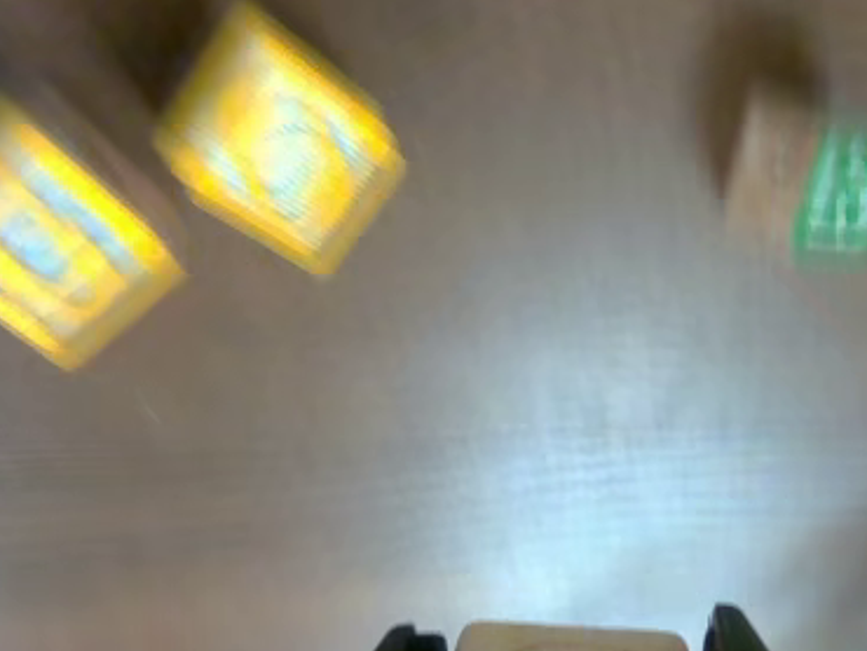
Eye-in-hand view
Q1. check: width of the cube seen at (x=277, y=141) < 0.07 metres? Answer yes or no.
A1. yes

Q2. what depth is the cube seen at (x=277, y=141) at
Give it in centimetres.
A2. 13.8

